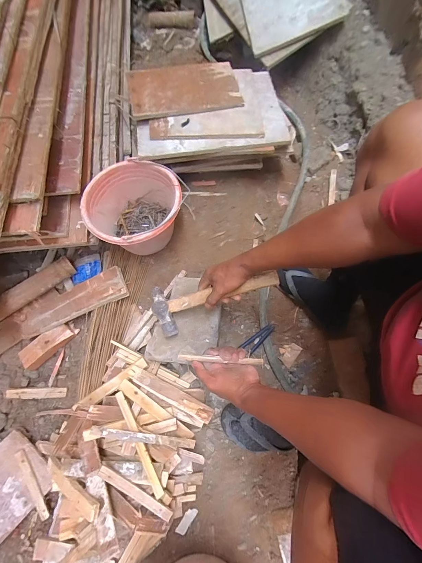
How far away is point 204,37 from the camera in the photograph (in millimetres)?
1186

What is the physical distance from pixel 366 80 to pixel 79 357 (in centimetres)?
121.5

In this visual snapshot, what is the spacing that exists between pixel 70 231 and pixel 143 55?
1040mm

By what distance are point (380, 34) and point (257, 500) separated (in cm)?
133.4

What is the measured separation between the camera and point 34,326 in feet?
2.43

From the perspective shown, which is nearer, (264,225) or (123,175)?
(123,175)

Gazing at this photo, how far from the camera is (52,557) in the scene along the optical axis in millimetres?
561

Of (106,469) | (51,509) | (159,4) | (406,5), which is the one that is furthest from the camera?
(159,4)

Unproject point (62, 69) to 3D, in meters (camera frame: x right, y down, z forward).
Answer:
(-0.405, -0.577, 0.738)

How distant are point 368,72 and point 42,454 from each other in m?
1.43

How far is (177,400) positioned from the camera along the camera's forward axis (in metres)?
0.60

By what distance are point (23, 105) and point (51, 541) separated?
94.4 cm

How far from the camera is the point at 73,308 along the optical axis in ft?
2.42

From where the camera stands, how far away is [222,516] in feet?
1.94

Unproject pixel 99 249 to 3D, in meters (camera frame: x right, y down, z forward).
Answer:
(-0.353, -0.100, 0.854)

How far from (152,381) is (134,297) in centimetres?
25.6

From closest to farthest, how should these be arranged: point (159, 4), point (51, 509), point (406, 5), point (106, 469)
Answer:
point (106, 469)
point (51, 509)
point (406, 5)
point (159, 4)

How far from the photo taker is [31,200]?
1.926 ft

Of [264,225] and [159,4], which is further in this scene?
[159,4]

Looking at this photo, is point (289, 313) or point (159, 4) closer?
point (289, 313)

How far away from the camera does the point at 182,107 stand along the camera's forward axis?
75.8 centimetres

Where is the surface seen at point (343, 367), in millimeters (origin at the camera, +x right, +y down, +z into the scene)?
(347, 224, 706)

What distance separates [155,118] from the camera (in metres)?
0.75
